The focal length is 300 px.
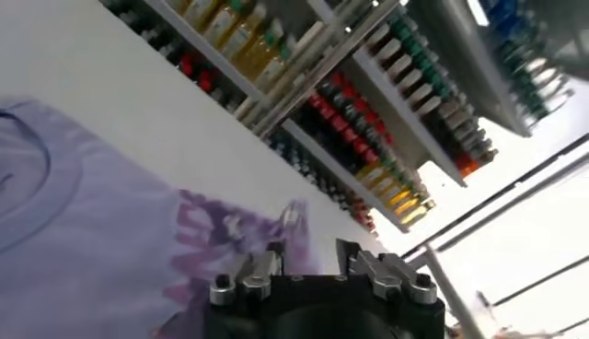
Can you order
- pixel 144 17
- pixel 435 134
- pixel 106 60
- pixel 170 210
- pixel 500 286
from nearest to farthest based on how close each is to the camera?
1. pixel 170 210
2. pixel 106 60
3. pixel 144 17
4. pixel 435 134
5. pixel 500 286

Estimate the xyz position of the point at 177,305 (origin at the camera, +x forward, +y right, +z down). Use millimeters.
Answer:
(243, -95, 105)

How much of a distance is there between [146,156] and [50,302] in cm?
17.2

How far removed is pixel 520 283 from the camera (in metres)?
2.56

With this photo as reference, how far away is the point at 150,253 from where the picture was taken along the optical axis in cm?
25.4

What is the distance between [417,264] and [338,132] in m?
0.70

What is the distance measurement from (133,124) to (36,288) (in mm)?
204

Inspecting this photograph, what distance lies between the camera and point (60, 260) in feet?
0.65

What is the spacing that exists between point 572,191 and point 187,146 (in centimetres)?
295.3

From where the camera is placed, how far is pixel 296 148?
4.651ft

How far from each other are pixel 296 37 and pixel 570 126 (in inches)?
65.30

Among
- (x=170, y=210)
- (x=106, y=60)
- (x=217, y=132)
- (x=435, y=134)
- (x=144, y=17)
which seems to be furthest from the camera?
(x=435, y=134)

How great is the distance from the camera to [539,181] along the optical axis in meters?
2.29

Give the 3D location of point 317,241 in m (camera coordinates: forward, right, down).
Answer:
(0.504, 0.037, 0.111)

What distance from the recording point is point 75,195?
233 mm

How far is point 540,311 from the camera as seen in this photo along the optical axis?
2.64 m

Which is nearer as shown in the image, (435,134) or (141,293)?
(141,293)

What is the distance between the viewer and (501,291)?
259.8cm

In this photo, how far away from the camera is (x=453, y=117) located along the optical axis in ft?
4.15

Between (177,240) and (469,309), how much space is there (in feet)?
3.93

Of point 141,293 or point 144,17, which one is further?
point 144,17

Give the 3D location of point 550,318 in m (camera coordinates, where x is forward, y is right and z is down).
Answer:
(2.644, 2.250, 1.257)

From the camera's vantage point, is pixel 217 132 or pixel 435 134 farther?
pixel 435 134
